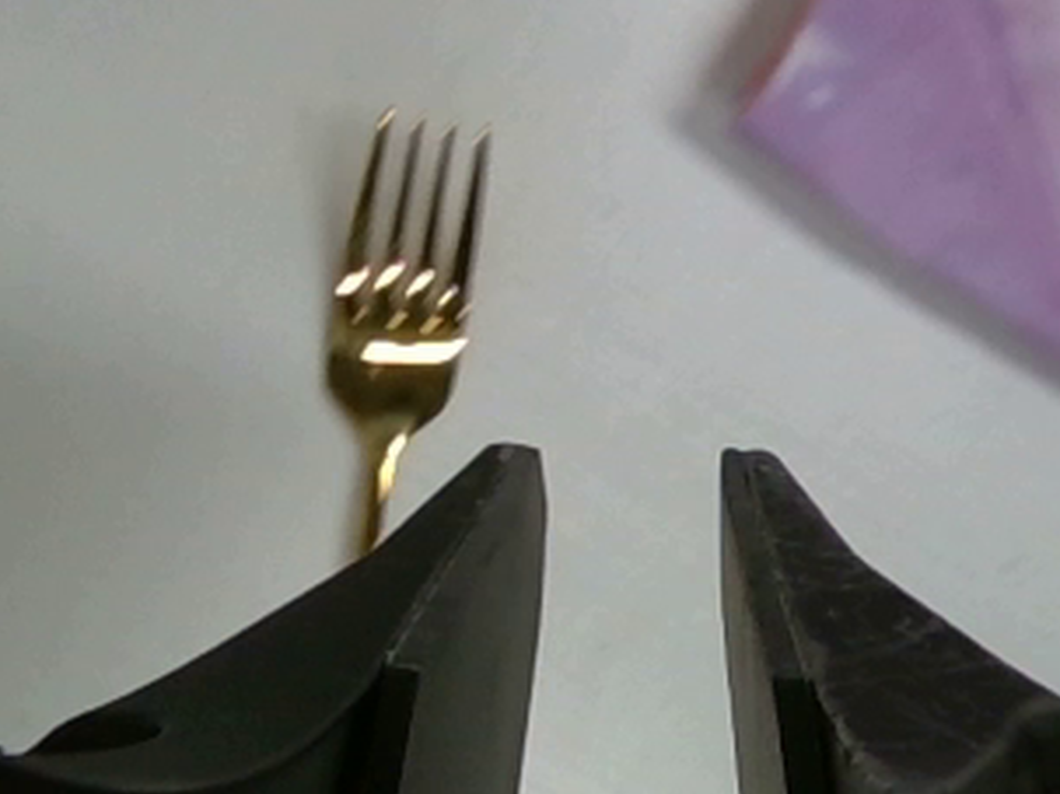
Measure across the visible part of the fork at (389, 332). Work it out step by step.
True size ≈ 2.4 cm
Edges: (330, 325), (465, 341)
Apparent size = √((465 − 330)² + (341 − 325)²) = 136 px
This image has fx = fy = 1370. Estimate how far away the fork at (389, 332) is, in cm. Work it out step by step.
Depth = focal length × true size ÷ apparent size = 1370 × 2.4 ÷ 136 = 24.2 cm
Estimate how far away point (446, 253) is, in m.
0.248
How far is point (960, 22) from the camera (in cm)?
25.3
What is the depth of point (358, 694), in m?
0.081
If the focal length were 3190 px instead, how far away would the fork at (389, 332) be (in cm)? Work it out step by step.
Depth = focal length × true size ÷ apparent size = 3190 × 2.4 ÷ 136 = 56.3 cm
